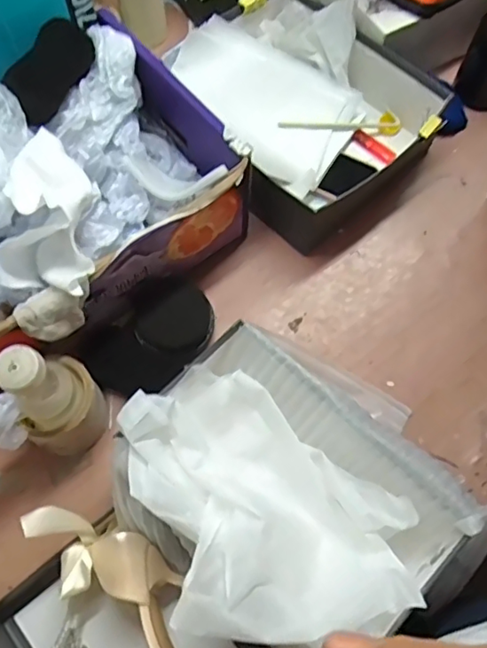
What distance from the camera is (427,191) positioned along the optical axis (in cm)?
77.5

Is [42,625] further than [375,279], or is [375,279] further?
[375,279]

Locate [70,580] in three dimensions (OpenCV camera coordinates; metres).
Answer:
(-0.160, 0.237, 0.523)

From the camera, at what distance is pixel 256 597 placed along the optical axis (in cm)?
46.7

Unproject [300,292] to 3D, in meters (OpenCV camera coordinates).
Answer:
(0.070, -0.038, 0.700)

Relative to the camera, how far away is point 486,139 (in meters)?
0.800

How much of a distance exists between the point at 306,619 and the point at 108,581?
7.10 inches

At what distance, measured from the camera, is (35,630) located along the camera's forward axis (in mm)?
563

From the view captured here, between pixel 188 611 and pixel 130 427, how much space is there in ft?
0.538

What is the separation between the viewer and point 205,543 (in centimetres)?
47.6

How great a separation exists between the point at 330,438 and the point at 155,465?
0.179m

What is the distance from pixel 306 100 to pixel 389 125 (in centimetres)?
12.6

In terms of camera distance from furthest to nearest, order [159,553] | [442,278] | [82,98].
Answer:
1. [442,278]
2. [82,98]
3. [159,553]

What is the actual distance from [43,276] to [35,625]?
34.9cm

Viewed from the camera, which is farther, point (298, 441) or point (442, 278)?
point (442, 278)

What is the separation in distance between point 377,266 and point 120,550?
443mm

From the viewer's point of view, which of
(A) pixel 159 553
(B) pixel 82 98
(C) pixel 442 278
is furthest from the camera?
(C) pixel 442 278

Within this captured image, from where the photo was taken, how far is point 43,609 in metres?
0.575

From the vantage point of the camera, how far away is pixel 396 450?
533mm

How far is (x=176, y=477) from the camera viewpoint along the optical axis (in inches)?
20.99

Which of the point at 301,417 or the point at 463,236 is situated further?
the point at 463,236

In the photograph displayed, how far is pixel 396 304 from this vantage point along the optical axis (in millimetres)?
693

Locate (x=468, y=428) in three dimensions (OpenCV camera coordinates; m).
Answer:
(0.252, 0.117, 0.640)
